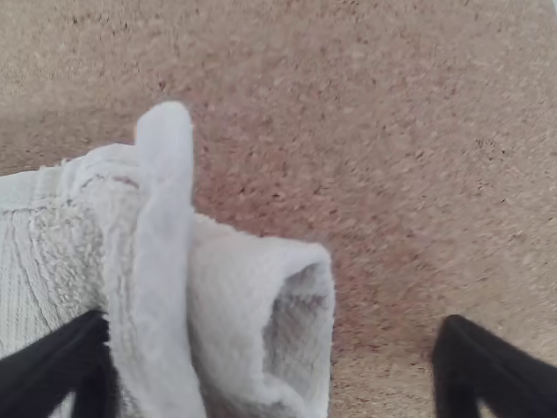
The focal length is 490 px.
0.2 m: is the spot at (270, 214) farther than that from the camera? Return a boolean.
False
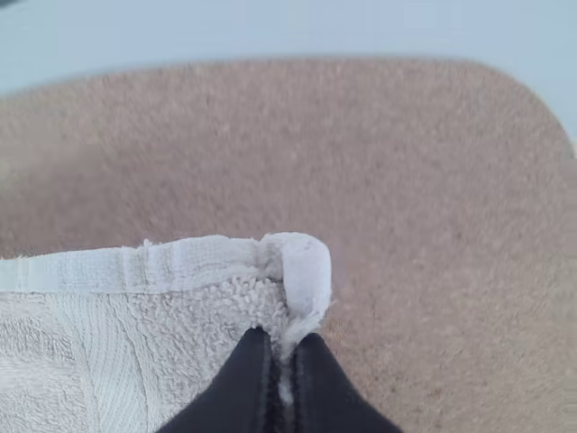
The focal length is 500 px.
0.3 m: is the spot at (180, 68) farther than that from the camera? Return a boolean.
False
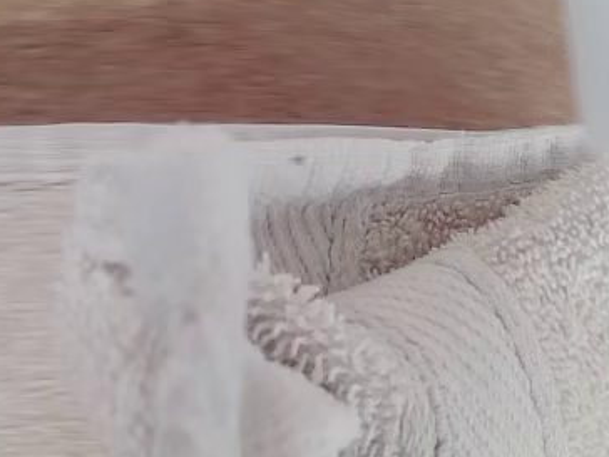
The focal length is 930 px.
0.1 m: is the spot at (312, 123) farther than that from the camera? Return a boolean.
True
